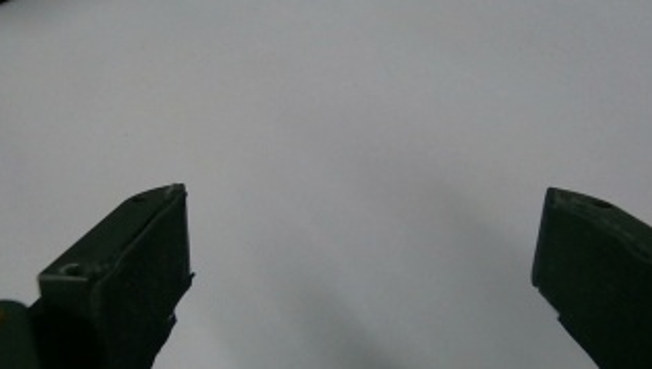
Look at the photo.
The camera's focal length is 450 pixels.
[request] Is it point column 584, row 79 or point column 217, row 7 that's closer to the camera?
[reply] point column 584, row 79
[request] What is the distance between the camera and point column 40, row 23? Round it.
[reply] 31cm
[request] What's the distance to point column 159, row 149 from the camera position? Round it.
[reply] 22cm
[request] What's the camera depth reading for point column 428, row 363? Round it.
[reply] 15cm
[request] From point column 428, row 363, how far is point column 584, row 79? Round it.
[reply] 16cm
